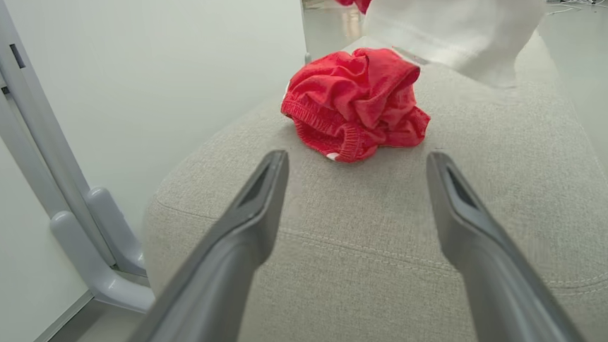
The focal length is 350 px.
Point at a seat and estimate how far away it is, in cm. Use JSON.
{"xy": [389, 268], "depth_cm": 30.2}
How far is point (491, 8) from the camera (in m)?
0.217
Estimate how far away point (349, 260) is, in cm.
31.3
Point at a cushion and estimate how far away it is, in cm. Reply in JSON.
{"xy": [366, 207], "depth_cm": 33.6}
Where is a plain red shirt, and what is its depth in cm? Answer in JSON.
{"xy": [354, 112], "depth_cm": 36.7}
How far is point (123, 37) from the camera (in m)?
0.639
